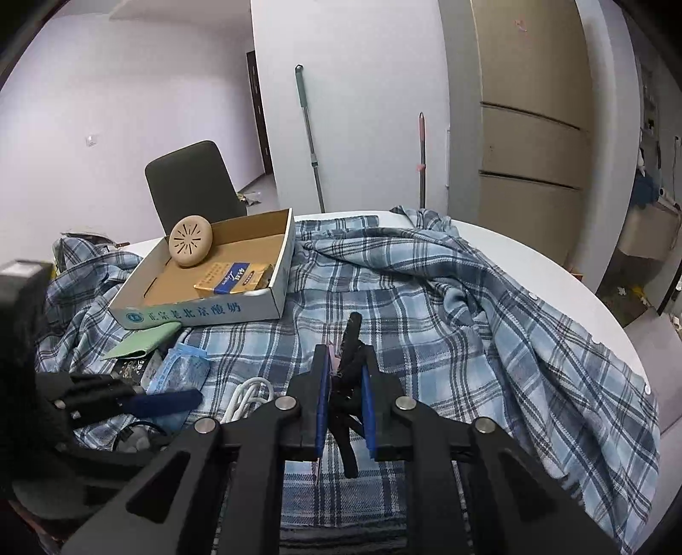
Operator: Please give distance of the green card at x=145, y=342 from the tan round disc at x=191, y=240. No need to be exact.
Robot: 20 cm
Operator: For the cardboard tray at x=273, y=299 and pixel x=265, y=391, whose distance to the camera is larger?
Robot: the cardboard tray at x=273, y=299
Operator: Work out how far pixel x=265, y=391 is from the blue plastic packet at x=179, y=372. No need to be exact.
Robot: 8 cm
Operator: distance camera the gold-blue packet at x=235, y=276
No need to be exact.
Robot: 29 cm
